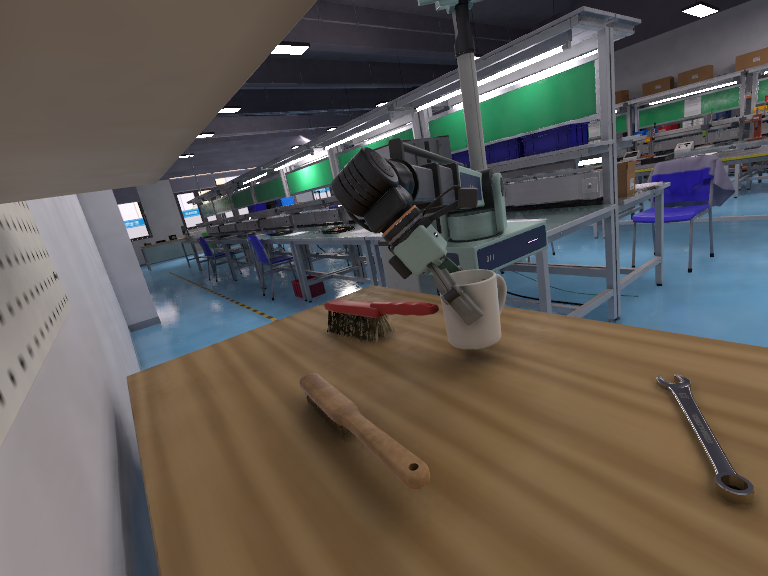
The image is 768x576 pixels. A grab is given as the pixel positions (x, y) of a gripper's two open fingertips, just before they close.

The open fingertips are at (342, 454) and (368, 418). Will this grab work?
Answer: Yes

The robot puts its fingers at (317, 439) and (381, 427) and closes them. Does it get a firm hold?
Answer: Yes

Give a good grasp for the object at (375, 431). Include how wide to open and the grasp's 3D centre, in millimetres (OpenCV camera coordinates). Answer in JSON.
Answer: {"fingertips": [[325, 446], [377, 423]], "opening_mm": 62, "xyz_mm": [-35, 163, 414]}

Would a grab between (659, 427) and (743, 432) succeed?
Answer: Yes

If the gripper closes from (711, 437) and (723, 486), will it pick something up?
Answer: No

